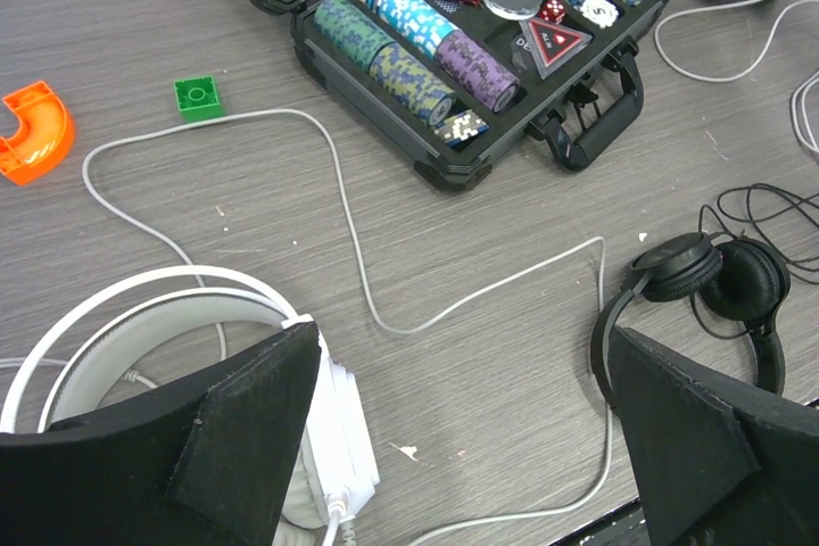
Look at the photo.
Operator: If the grey padded ear cup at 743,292 were shoved sideways into the green brick at 198,97, which side of the grey padded ear cup would take the hit, left or right, as the camera sees it?
Robot: left
Operator: If this picture were rotated 90 degrees clockwise, which of the grey padded ear cup or the green brick at 198,97 would be further left?
Robot: the grey padded ear cup
Operator: Pushing the green brick at 198,97 in a straight line until it touches the bulky white-grey headphones: which way does the green brick at 198,97 travel in the camera's view, left or right?
Robot: right
Operator: Relative to the grey padded ear cup, is the camera's pointing error a leftward one?
Robot: yes
Operator: Which of the green brick at 198,97 or the bulky white-grey headphones would a ball rolled straight from the camera at constant speed hit first, if aimed at each in turn?
Robot: the bulky white-grey headphones
Operator: A graduated filter darkens the photo progressively toward its top edge. Which of the green brick at 198,97 or the grey padded ear cup gets darkened more?
Robot: the green brick
